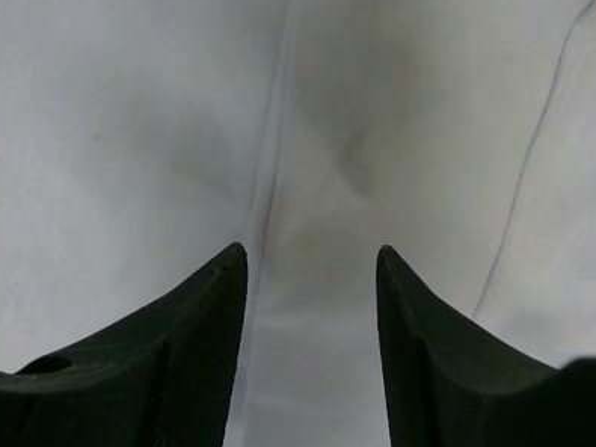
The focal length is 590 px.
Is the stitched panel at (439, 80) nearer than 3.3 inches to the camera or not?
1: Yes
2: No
2
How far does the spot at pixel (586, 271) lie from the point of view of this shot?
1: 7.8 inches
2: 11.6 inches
1
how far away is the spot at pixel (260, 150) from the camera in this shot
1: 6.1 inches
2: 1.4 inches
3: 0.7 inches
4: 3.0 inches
1
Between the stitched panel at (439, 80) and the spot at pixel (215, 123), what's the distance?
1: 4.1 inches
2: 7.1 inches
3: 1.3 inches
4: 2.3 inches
4
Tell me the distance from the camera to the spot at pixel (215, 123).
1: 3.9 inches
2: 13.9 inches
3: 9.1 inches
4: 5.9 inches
4
